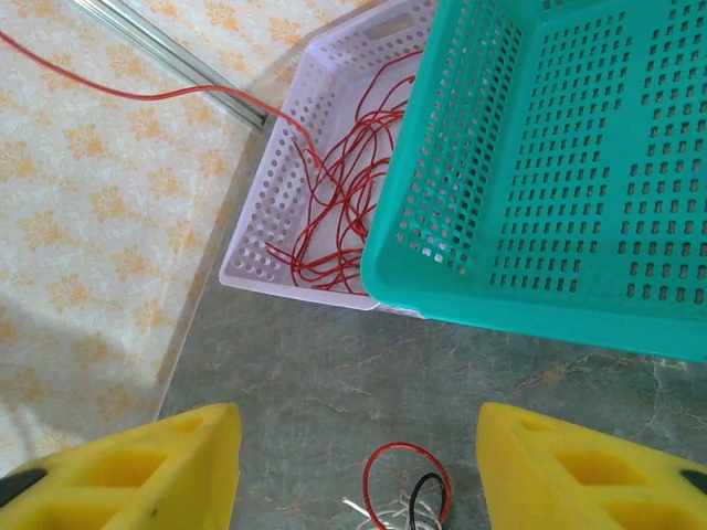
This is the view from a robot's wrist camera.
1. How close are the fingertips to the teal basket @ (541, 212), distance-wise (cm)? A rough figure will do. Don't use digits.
thirty centimetres
